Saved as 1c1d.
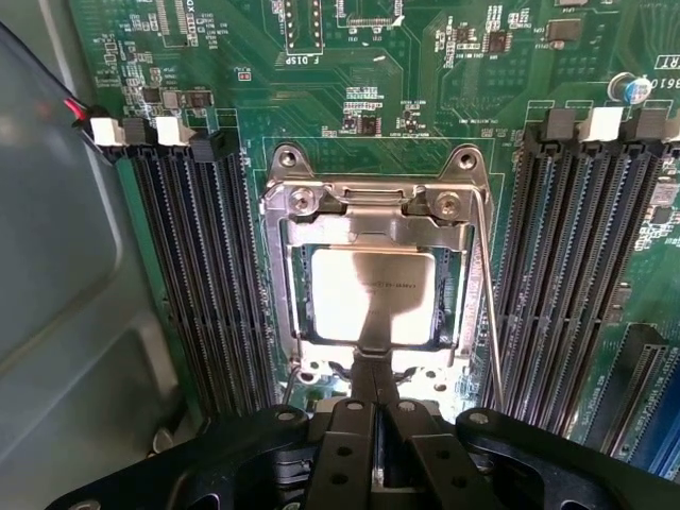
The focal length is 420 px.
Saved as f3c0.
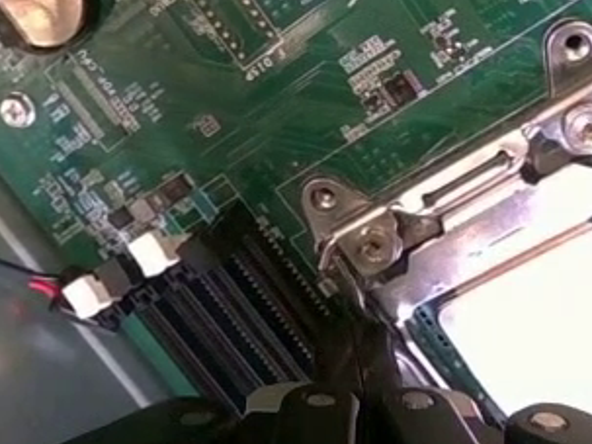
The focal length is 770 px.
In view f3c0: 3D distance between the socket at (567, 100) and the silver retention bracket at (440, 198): 2.9 cm
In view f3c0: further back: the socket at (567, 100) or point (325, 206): point (325, 206)
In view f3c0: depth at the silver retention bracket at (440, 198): 14.6 cm
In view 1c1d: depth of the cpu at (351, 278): 14.6 cm
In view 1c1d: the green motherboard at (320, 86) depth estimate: 12.5 cm
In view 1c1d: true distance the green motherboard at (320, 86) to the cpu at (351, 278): 6.3 cm
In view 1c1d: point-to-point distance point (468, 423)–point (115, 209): 13.6 cm
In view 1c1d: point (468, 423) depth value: 10.1 cm
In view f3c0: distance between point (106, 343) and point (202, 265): 4.8 cm
